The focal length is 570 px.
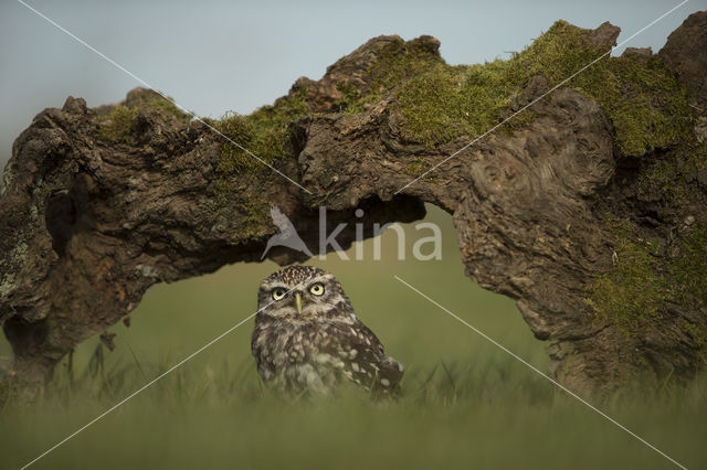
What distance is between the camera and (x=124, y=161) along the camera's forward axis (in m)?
4.87

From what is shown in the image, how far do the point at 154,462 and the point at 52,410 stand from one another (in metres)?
1.61

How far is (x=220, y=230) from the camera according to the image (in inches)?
190

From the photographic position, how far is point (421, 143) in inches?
172

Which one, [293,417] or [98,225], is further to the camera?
[98,225]

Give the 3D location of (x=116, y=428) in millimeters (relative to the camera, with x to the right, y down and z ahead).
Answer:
(-1443, 1180, 3484)

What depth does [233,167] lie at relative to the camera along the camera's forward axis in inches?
187

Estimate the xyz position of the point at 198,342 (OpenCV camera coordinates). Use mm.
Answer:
(-1814, 1259, 6688)

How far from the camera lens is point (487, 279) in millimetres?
4047

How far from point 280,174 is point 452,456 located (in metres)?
2.69

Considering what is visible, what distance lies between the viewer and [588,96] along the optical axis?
4.19 m

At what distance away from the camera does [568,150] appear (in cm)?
407

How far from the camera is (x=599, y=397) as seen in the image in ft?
13.8

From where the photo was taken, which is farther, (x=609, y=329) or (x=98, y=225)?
(x=98, y=225)

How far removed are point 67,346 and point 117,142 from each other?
1837 millimetres

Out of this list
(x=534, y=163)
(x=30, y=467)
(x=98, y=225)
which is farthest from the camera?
(x=98, y=225)

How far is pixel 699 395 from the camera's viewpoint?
3900 mm

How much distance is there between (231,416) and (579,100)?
3.23 m

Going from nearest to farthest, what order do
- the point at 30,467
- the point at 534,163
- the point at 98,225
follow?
the point at 30,467 < the point at 534,163 < the point at 98,225

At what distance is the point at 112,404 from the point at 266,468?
6.10 feet

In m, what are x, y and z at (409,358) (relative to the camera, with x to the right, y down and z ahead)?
(0.59, 1.30, 6.04)

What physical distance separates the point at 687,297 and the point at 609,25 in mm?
2135

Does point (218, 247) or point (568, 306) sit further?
point (218, 247)
